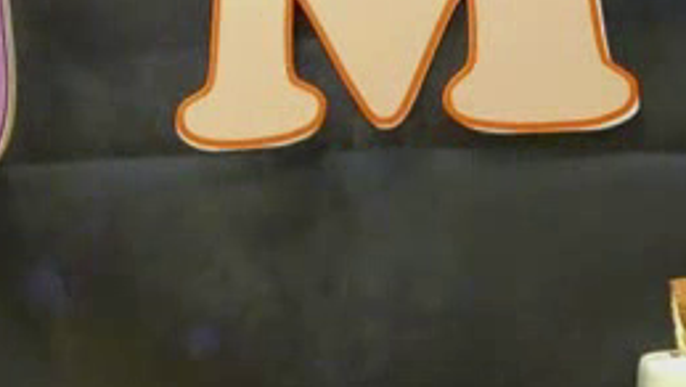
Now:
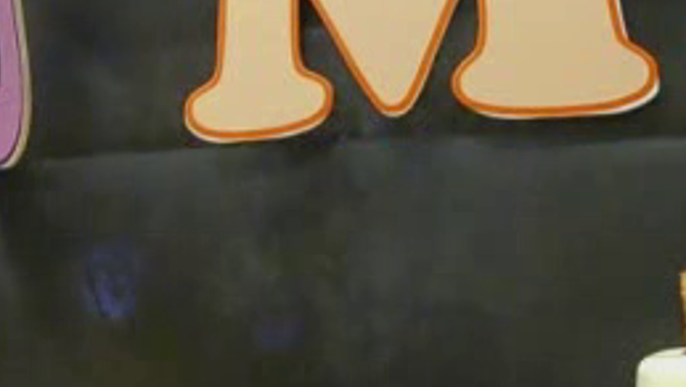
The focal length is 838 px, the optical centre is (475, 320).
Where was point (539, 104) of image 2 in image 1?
[524, 120]
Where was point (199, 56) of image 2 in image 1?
[190, 65]
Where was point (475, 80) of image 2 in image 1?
[465, 96]
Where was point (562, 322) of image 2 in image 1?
[542, 328]
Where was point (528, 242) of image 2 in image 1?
[514, 251]
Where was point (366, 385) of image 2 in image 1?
out of view
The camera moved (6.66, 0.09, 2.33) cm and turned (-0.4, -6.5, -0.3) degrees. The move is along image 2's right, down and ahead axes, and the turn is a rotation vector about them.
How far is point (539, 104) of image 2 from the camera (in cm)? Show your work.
Match in image 1: (524, 120)
Lens distortion: too large to triangulate
Estimated depth ≈ 61.9 cm
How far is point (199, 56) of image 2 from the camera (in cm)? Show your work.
Match in image 1: (190, 65)
Lens distortion: too large to triangulate
Estimated depth ≈ 65.5 cm
